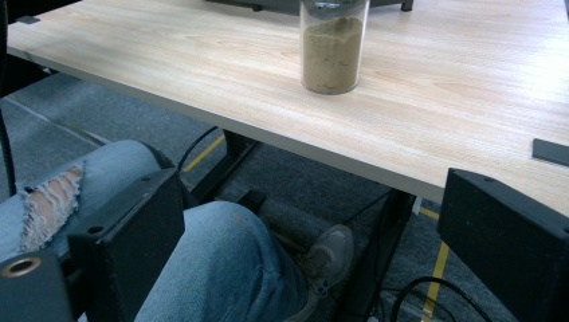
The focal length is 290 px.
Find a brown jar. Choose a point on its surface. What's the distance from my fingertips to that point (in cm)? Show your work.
Where the fingertips would meet: pixel (307, 177), depth: about 11.2 cm
Brown jar: pixel (333, 54), depth: about 22.8 cm
Forward = object depth - fingertip depth = 22.8 - 11.2 = 11.6 cm
Right of the fingertips: about 3.0 cm
Down from the fingertips: about -9.0 cm
Straight-line distance = sqrt(forward^2 + right^2 + down^2) = sqrt(11.6^2 + 3.0^2 + (-9.0)^2) = 15.0 cm
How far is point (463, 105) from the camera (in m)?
0.231
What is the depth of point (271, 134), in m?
0.227
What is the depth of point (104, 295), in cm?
6.1
